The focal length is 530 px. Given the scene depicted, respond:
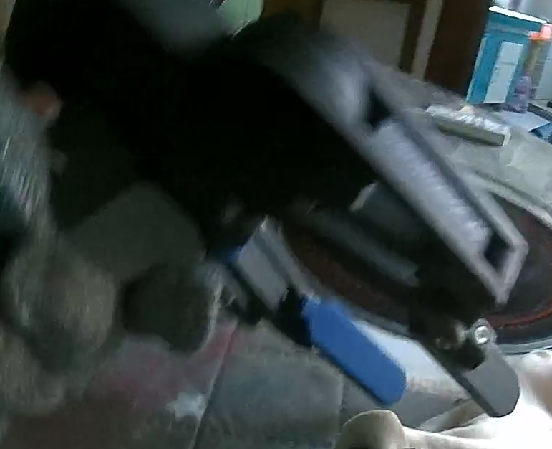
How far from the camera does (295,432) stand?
0.210m

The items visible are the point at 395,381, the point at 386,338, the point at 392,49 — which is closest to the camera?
the point at 395,381

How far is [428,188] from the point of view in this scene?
0.117m

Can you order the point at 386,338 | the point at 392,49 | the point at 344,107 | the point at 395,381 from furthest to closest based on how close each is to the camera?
the point at 392,49, the point at 386,338, the point at 395,381, the point at 344,107

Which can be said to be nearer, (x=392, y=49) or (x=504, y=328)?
(x=504, y=328)

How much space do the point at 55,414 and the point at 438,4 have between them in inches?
100.47

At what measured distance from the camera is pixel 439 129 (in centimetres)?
59.1

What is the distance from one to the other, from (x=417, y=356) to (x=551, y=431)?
0.276 ft

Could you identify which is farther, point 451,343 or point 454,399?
point 454,399

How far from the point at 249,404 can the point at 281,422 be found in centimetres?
1.7

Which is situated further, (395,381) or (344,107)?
(395,381)

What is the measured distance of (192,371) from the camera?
0.237 meters

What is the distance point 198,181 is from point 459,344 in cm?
9.2

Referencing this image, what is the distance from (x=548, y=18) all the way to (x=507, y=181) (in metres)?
3.939

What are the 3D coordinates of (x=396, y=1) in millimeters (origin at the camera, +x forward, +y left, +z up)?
(2451, -540, 1129)

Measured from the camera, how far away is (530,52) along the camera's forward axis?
10.662 feet

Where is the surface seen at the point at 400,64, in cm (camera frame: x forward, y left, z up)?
(255.6, -58.7, 81.9)

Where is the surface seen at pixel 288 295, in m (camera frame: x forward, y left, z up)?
(0.207, -0.005, -0.028)

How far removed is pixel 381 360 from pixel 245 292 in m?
0.061

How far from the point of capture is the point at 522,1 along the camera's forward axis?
3.640 m

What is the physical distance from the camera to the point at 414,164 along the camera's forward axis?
11.5 centimetres

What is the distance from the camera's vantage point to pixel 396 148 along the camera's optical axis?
0.113 metres

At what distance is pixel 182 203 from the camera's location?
0.437ft
